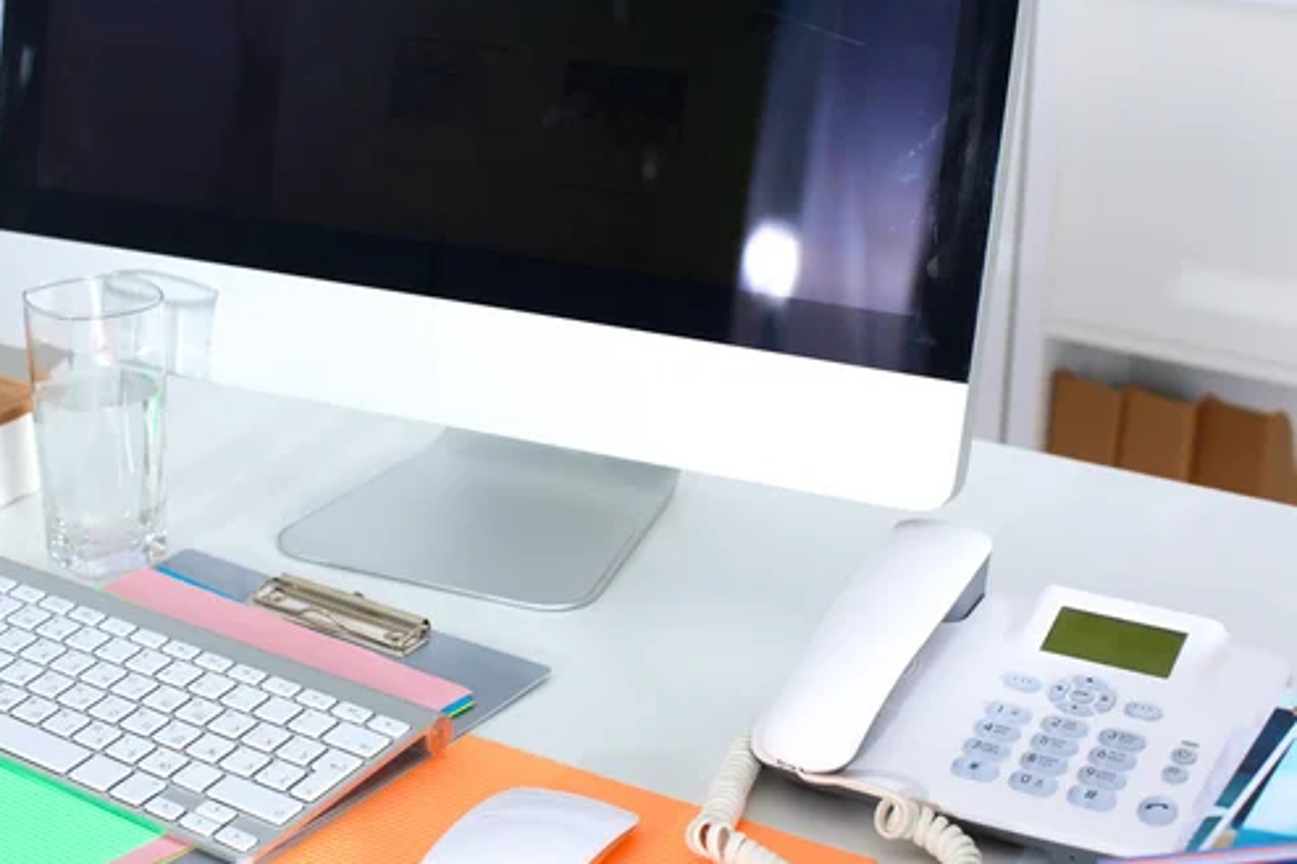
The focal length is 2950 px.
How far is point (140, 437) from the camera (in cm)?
130.7
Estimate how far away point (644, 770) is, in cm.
115.6
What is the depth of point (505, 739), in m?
1.18
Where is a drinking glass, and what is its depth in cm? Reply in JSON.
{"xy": [101, 418], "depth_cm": 129.4}
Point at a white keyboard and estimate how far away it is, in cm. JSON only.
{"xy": [122, 702], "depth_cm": 116.3}
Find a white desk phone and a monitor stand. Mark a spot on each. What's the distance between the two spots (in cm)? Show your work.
White desk phone: at (993, 726), depth ≈ 111.8 cm
Monitor stand: at (489, 521), depth ≈ 134.3 cm
Difference across the image ≈ 20.6 cm
Depth difference = 134.3 − 111.8 = 22.5 cm
Straight-line distance = √(difference across the image² + depth difference²) = √(20.6² + 22.5²) = 30.5 cm
